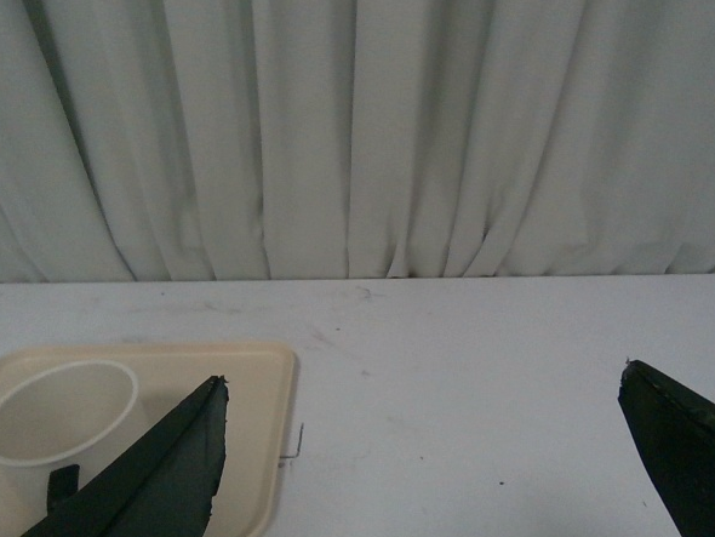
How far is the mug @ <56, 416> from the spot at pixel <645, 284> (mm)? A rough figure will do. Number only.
658
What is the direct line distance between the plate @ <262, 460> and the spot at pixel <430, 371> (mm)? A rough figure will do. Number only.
183
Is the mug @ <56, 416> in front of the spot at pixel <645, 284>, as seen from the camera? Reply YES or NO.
YES
